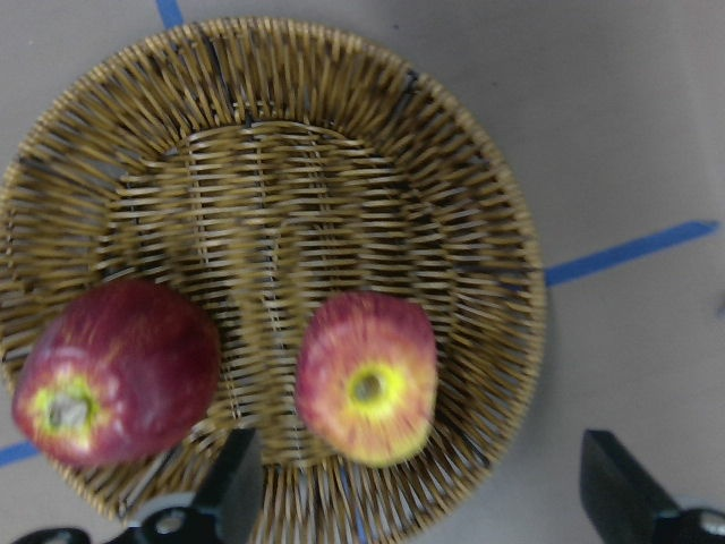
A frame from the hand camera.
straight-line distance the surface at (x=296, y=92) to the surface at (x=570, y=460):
10.2 inches.
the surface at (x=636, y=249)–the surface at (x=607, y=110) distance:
3.0 inches.
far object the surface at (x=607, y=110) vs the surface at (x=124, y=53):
The surface at (x=607, y=110).
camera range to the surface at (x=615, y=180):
11.0 inches.
